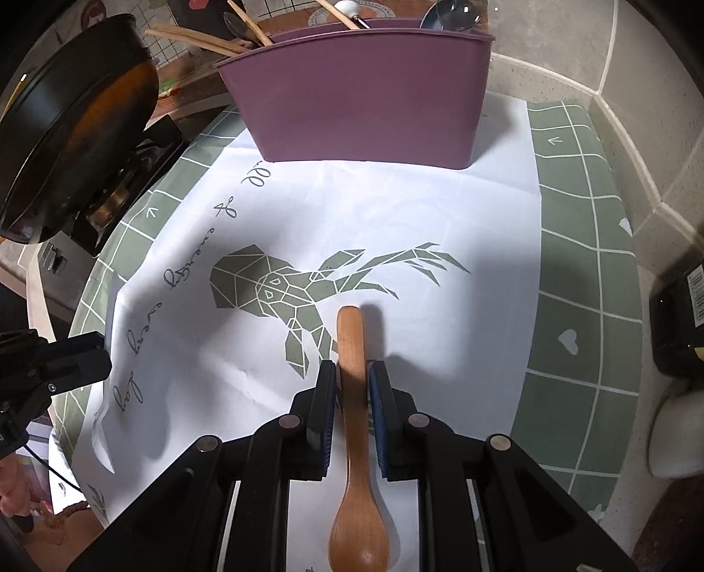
Question: The wooden spoon near (352, 347) is how far from the camera in cm?
Answer: It's roughly 12.1 centimeters from the lens.

Question: How far does the camera sit from the green-and-white mat near (572, 281) in cm?
Answer: It's 12.5 centimeters away.

Question: Please tell me the depth of the point at (454, 508) as seen from the camera. [cm]
Answer: I'd say 4.4 centimeters.

Question: Which one's further back, the point at (567, 333) or the point at (533, 119)?
Answer: The point at (533, 119) is the farther one.

Question: How much distance separates the camera from the point at (577, 357) in cm?
Answer: The depth is 10.7 centimeters.

